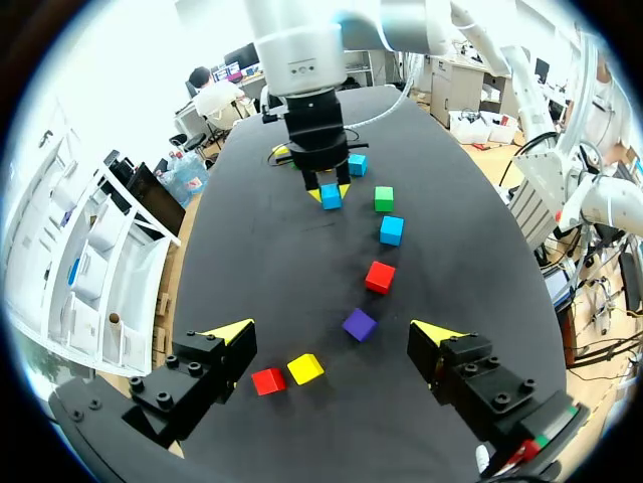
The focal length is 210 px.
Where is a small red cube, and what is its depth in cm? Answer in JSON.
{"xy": [380, 274], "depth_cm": 26.4}
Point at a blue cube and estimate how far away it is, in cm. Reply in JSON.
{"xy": [392, 228], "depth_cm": 29.6}
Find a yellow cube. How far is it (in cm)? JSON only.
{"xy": [304, 367], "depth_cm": 21.9}
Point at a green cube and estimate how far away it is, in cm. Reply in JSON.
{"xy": [383, 191], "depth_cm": 33.3}
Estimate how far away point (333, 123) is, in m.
0.226
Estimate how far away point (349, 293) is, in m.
0.289
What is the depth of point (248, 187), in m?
0.456
